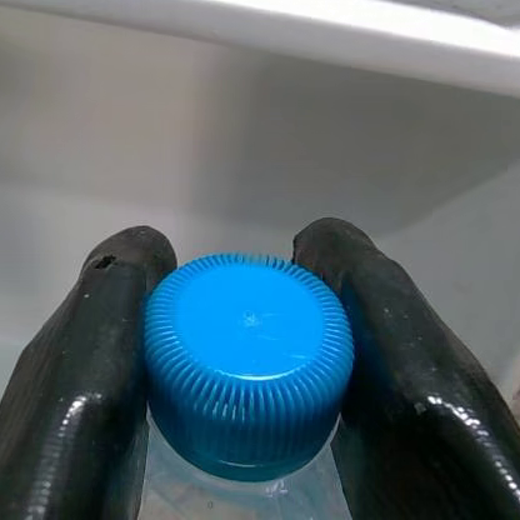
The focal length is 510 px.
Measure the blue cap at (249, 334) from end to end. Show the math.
Actual span ~ 3.2 cm
Edges: (249, 255), (249, 480)
Apparent span = 480 - 255 = 225 px
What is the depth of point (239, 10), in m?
0.118
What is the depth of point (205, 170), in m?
0.192
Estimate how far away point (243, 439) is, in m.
0.063
